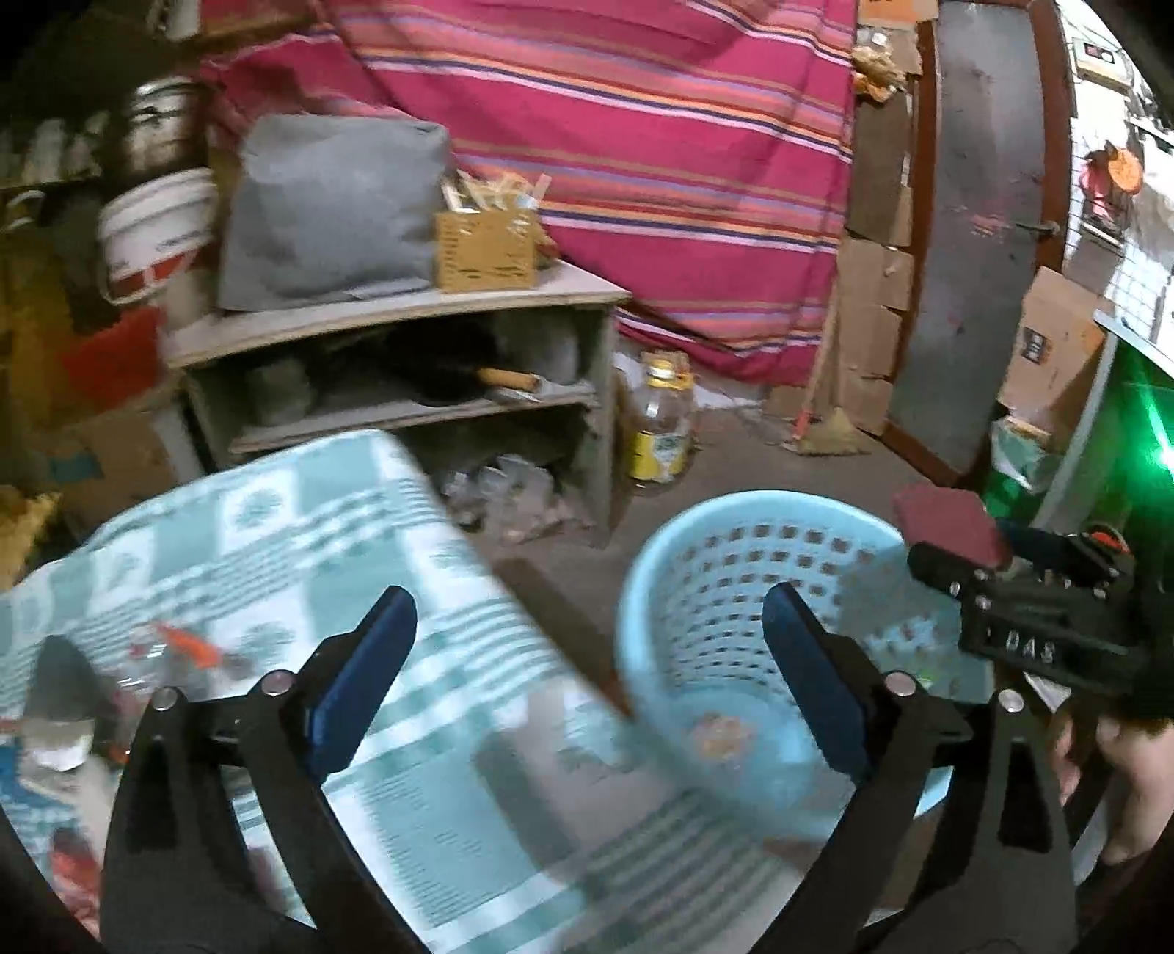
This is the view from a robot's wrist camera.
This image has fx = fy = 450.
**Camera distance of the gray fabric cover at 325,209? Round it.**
0.55 meters

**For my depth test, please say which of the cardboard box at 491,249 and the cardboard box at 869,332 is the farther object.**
the cardboard box at 869,332

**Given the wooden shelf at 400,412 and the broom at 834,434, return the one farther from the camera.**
the broom

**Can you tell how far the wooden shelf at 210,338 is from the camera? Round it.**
0.56 meters

